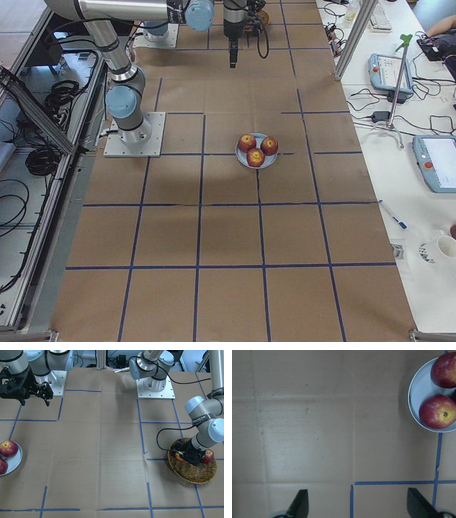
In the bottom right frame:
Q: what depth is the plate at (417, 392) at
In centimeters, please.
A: It's 41 cm away.
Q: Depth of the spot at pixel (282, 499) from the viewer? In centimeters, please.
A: The camera is 46 cm from the spot at pixel (282, 499).
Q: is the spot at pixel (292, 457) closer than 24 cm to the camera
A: No
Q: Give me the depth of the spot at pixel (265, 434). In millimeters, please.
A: I'd say 432 mm.
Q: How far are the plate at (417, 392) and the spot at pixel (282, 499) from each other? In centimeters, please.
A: roughly 47 cm
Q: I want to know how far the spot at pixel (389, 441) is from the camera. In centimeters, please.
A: Around 44 cm.
